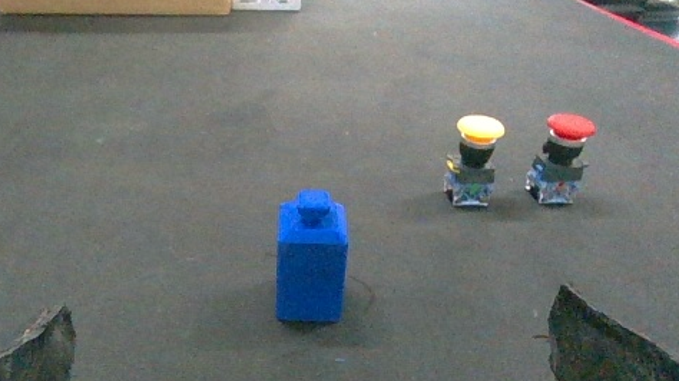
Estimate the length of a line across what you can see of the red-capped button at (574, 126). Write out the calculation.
Physical span ≈ 3.9 cm
Opposite edges: (549, 126), (595, 126)
Span in the image = 595 − 549 = 46 px
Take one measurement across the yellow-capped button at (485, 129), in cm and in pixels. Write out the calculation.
Physical span ≈ 3.7 cm
Opposite edges: (459, 129), (503, 129)
Span in the image = 503 − 459 = 44 px
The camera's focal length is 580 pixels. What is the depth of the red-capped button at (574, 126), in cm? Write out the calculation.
Distance from the camera = focal length × physical span / span in the image = 580 × 3.9 / 46 = 49.2 cm
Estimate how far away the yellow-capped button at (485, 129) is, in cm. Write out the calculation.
Distance from the camera = focal length × physical span / span in the image = 580 × 3.7 / 44 = 48.8 cm
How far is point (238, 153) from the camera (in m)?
0.633
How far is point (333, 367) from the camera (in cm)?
37.6
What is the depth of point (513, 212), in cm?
52.7
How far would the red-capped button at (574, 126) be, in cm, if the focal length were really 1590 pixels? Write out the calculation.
Distance from the camera = focal length × physical span / span in the image = 1590 × 3.9 / 46 = 134.8 cm
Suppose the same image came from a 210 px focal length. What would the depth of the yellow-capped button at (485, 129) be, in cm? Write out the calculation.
Distance from the camera = focal length × physical span / span in the image = 210 × 3.7 / 44 = 17.7 cm
